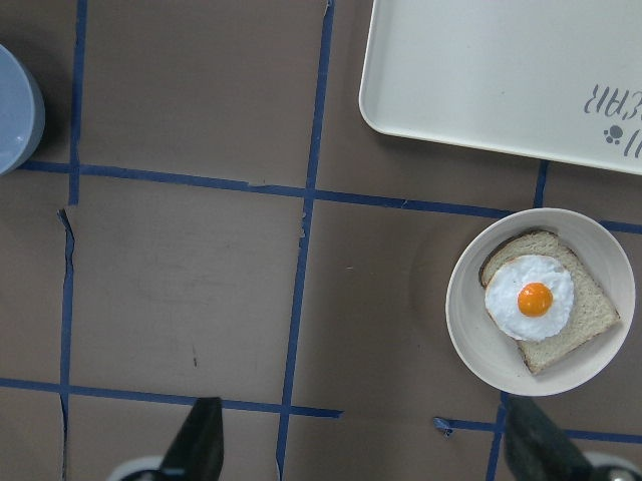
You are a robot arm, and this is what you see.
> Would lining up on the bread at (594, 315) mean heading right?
yes
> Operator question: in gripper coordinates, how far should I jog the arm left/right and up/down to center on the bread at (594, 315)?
0.272 meters right; 0.054 meters down.
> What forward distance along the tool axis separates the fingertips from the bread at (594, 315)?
0.322 meters.
